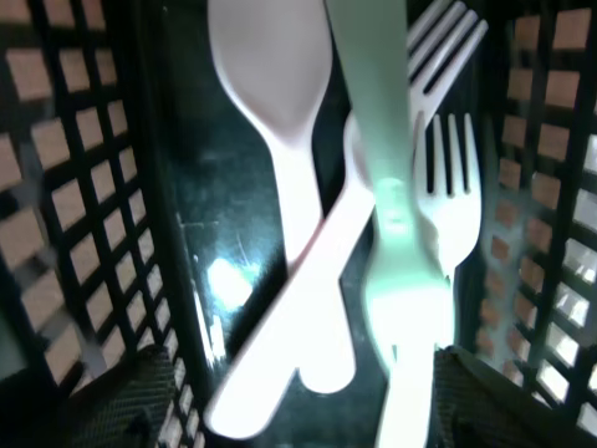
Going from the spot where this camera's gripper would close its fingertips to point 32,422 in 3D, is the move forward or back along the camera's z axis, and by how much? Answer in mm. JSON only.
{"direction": "back", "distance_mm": 35}

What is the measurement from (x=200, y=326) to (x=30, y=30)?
109 mm

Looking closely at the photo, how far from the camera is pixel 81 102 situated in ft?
0.281

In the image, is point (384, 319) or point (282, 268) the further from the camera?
point (282, 268)

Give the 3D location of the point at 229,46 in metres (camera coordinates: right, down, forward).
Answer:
(-0.020, -0.050, 0.114)

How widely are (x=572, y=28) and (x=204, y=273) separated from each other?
0.125 m

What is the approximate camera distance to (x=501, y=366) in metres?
0.132

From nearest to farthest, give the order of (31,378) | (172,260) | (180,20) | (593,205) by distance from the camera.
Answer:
(31,378) → (593,205) → (180,20) → (172,260)

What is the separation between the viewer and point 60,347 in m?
0.075

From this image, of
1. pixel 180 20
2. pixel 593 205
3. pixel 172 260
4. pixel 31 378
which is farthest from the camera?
pixel 172 260

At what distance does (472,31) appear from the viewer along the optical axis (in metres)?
0.117

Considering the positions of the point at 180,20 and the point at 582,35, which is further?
the point at 180,20

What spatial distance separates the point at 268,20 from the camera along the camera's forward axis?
11.1 centimetres

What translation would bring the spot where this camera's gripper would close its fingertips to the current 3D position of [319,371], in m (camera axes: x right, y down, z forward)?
(0.009, 0.024, 0.063)

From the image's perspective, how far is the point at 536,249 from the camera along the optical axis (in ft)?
0.357

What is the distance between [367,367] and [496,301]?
0.199 feet

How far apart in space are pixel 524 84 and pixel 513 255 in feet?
0.160

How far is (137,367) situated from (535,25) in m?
0.123

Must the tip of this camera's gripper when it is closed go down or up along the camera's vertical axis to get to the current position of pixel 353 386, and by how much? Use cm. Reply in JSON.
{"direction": "down", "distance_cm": 3.4}

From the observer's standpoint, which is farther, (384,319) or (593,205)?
(384,319)

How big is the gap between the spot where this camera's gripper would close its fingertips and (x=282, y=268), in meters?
0.054

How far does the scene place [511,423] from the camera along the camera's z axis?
0.209 feet

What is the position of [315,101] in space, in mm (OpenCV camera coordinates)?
(5, -36, 118)

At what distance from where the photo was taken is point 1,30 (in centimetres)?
6.5

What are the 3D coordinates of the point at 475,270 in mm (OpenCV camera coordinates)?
(63, 17, 143)

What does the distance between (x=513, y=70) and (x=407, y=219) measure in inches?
1.93

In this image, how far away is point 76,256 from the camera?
0.267ft
